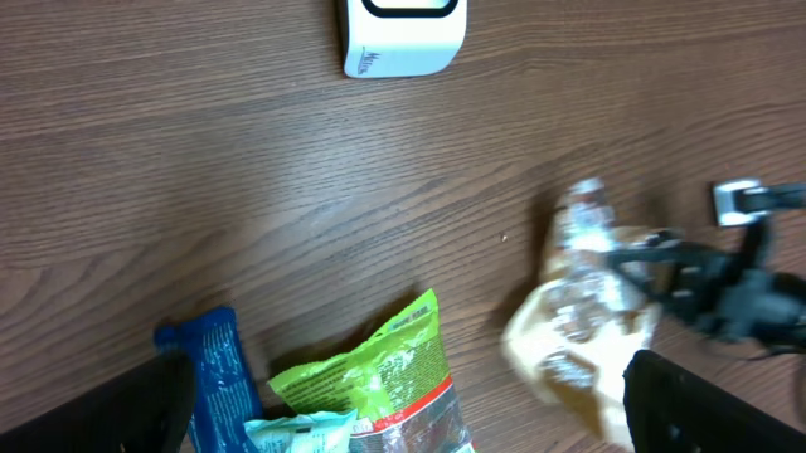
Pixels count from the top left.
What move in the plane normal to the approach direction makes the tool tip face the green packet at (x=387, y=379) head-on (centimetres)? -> 1.5 cm left, 17.5 cm down
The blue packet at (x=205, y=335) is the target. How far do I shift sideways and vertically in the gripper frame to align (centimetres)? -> 14.3 cm left, 12.5 cm down
